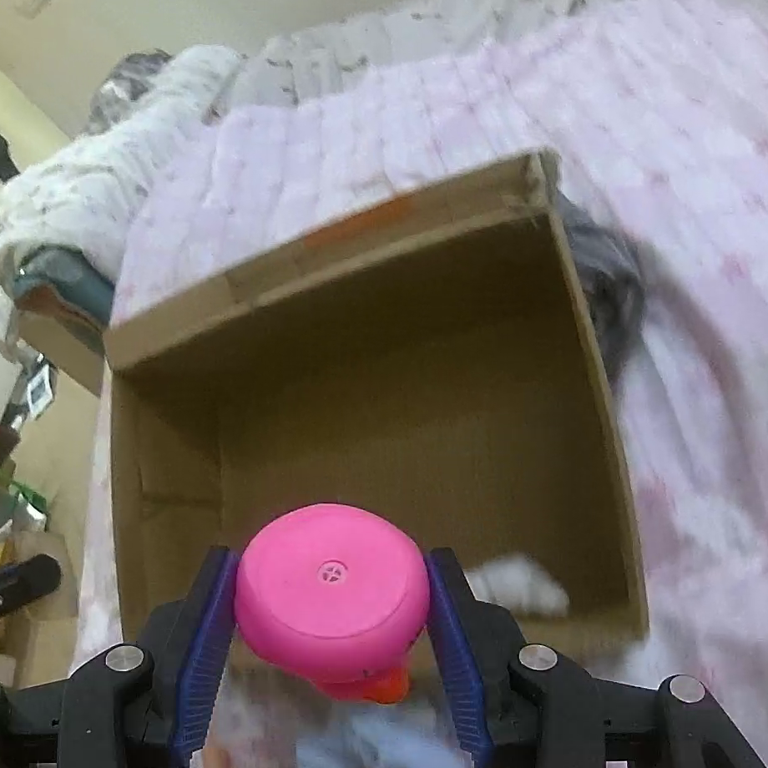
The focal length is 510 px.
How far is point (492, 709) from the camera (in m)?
0.07
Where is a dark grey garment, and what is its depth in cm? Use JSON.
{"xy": [613, 288], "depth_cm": 26.5}
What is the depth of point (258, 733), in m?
0.28
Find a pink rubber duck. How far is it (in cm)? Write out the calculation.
Position in the image: (333, 597)
Edges: (236, 572), (426, 626)
Size in pixels = sqrt((426 - 236)^2 + (626 - 572)^2) = 198 px
Physical size ≈ 4.1 cm
Distance = focal length * physical size / size in pixels = 510 * 4.1 / 198 = 10.6 cm
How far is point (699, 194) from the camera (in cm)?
29.8
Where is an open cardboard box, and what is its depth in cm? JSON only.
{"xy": [371, 371], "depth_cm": 33.3}
